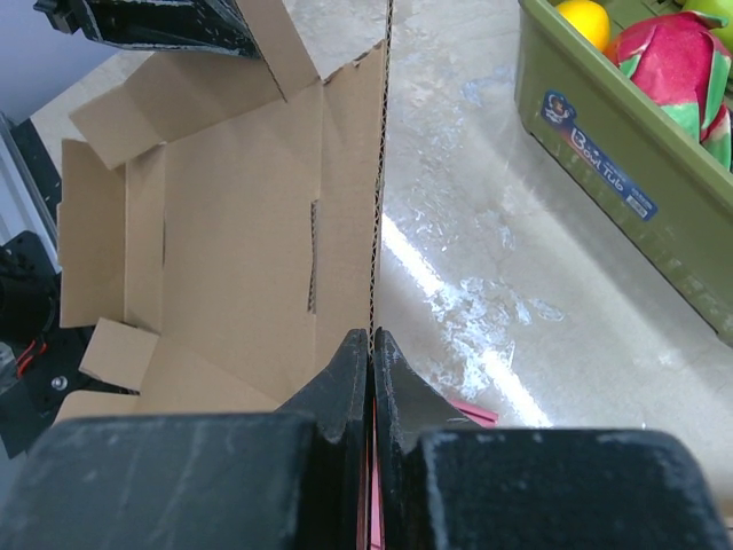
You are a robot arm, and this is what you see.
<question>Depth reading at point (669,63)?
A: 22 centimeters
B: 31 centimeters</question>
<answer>B</answer>
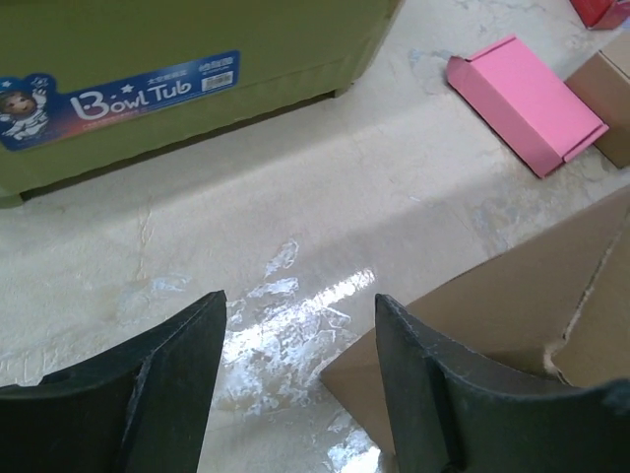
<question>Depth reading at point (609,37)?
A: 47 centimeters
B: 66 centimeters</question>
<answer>A</answer>
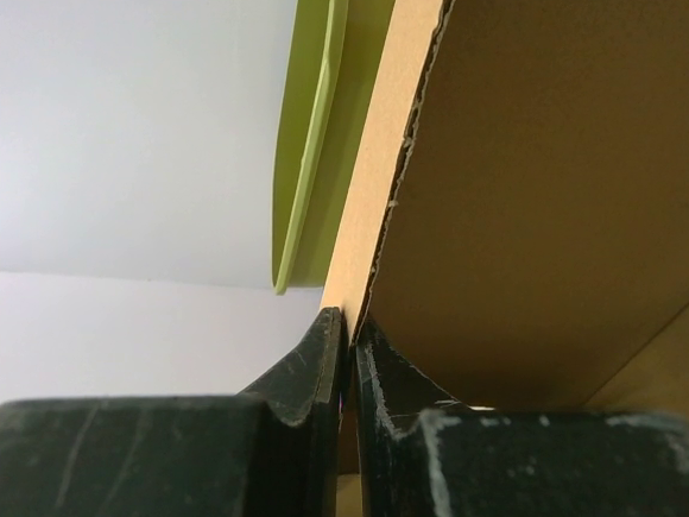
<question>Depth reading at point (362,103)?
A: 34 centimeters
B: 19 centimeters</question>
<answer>A</answer>
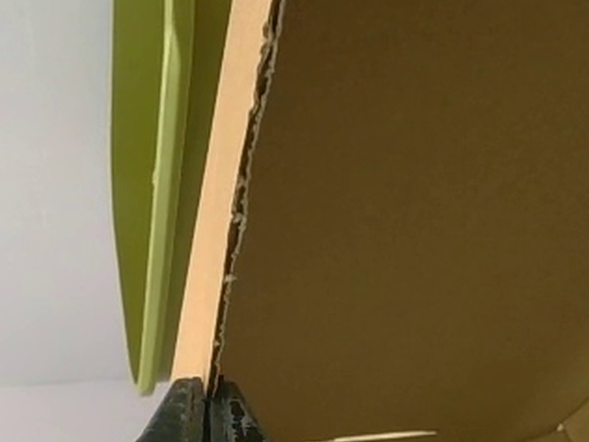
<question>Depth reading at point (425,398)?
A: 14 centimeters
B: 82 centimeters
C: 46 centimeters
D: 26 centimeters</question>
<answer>D</answer>
